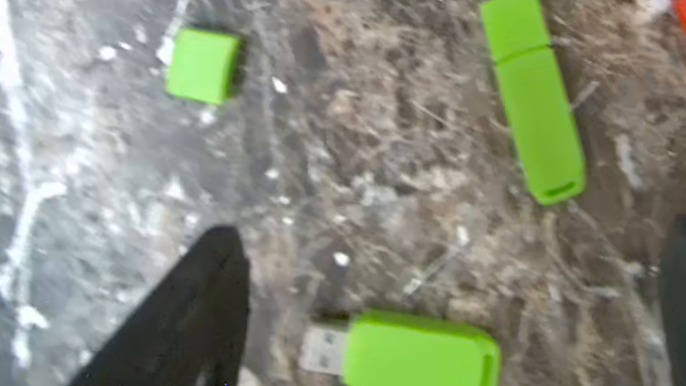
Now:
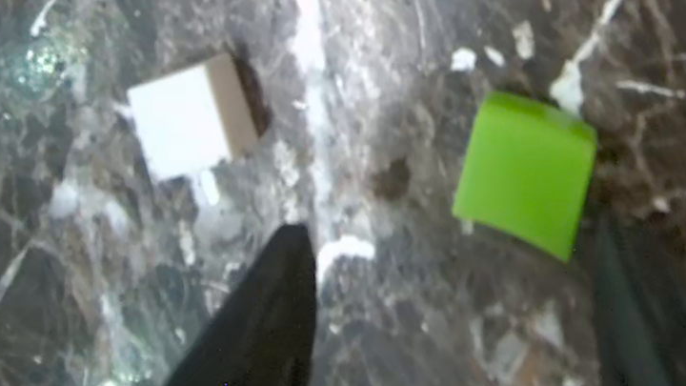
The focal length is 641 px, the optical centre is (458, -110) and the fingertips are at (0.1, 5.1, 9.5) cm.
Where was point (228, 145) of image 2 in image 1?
out of view
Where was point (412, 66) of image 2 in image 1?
[77, 65]
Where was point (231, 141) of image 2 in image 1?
out of view
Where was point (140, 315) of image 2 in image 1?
out of view
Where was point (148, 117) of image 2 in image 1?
out of view
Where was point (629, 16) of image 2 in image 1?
[192, 6]
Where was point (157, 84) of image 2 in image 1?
out of view
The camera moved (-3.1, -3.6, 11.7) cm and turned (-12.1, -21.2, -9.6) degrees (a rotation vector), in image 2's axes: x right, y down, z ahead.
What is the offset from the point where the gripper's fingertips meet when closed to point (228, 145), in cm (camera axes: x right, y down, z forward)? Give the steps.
In image 1: out of view, so can't triangulate
Depth ≈ 10.8 cm
Right of the camera ≈ -3.9 cm
Down from the camera ≈ 4.0 cm
Offset = (right, down, depth) - fingertips = (-3.9, 4.0, 10.8) - (0.1, 5.1, 9.5) = (-4.0, -1.1, 1.3) cm
Between the fingers? no
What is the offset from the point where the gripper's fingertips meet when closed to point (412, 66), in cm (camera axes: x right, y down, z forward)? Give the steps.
In image 1: (77, 65)
Lens distortion: small
Corrected for the turn = (77, 65) rotated by (12.1, 21.2, 9.6) degrees = (346, -126)
Parallax in y = -126 - 66 = -192 px
Pixels from centre = -126 - (-110) = -16 px
Depth = (focal length · move down - pixels from centre · move ahead) / parallax = (641 · (-3.6) - (-16) · 11.7) / (-192) = (-2307.6 - (-187.2)) / (-192) = -2120.4 / (-192) = 11.0 cm
Right of the camera ≈ -0.8 cm
Down from the camera ≈ 2.8 cm
Offset = (right, down, depth) - fingertips = (-0.8, 2.8, 11.0) - (0.1, 5.1, 9.5) = (-0.9, -2.3, 1.5) cm
Between the fingers? no
